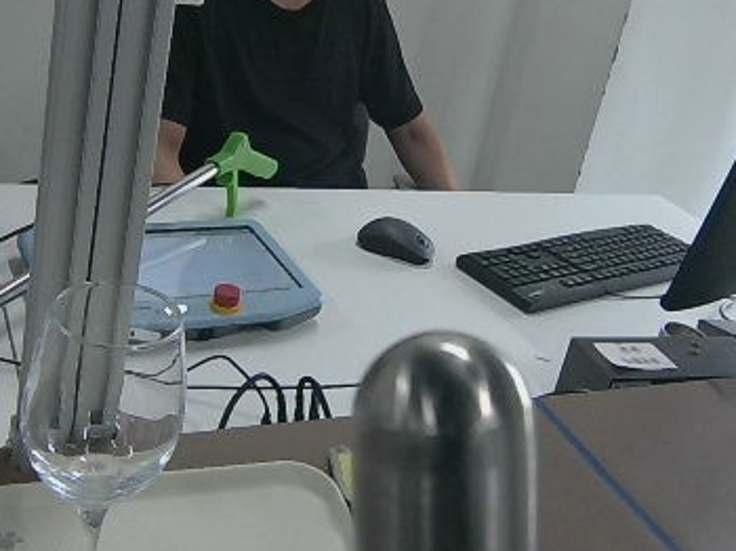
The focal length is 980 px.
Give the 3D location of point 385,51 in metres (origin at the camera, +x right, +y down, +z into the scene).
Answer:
(0.033, -0.418, 1.799)

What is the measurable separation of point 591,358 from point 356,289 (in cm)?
31.2

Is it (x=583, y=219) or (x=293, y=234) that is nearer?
(x=293, y=234)

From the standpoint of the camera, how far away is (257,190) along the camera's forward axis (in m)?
1.439

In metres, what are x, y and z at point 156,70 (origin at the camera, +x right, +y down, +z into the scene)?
(-0.122, -0.118, 0.559)

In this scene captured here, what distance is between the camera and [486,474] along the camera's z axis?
0.120 metres

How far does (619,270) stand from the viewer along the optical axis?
1.395 m

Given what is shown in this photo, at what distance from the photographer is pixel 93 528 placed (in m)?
0.514

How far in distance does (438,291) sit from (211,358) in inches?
14.28

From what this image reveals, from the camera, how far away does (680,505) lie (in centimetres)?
76.8

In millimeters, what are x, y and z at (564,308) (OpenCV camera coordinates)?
(259, 42, 1293)

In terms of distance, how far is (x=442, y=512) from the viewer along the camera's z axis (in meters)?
0.119

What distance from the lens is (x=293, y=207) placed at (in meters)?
1.405

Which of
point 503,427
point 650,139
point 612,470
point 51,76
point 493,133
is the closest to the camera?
point 503,427

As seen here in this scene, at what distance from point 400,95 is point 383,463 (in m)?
1.761

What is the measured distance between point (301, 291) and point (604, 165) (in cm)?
154.1

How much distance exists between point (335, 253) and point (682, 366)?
1.530 ft

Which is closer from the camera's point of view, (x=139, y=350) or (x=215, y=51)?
(x=139, y=350)

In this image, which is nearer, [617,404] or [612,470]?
[612,470]

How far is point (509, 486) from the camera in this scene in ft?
0.400

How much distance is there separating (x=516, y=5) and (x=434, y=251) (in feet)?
4.576

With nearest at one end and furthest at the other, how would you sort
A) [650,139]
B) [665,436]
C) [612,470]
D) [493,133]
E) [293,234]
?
[612,470]
[665,436]
[293,234]
[650,139]
[493,133]

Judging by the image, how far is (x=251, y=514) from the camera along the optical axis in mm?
655
